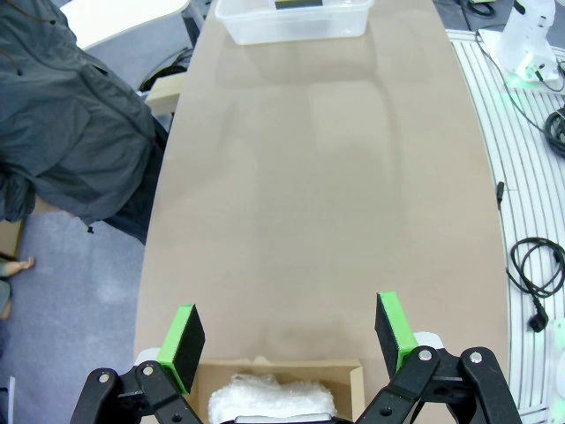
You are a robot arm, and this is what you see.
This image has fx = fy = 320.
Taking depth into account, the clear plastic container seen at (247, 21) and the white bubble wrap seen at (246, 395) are sixty-five centimetres apart.
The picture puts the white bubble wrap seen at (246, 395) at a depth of thirty-five centimetres.
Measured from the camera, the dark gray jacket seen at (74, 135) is fifty-two centimetres away.
